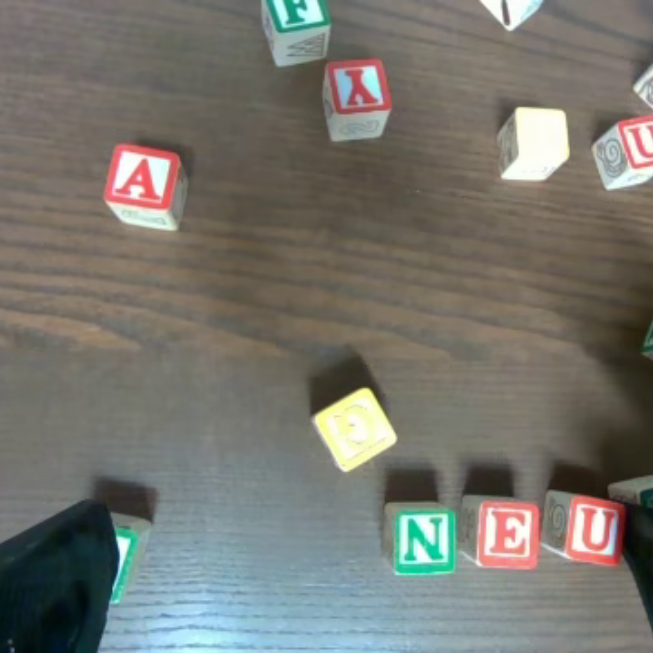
[request] Judged from the camera's view, is the sentence 'the red-edged cube at pixel (497, 541) is not on the gripper's right' true or false?
[reply] false
[request] Cropping away the upper part of the picture bit by bit, which of the block at pixel (352, 425) or the red-edged cube at pixel (497, 541) is the last to remain?
[reply] the red-edged cube
[request] Which direction would be a mistaken instruction for sliding from the block at pixel (352, 425) over to the red-edged cube at pixel (497, 541) in this image, right or left?
[reply] left
[request] In image coordinates where y increases downward, which object has the smaller y value: the block at pixel (352, 425) or the red-edged cube at pixel (497, 541)?
[reply] the block
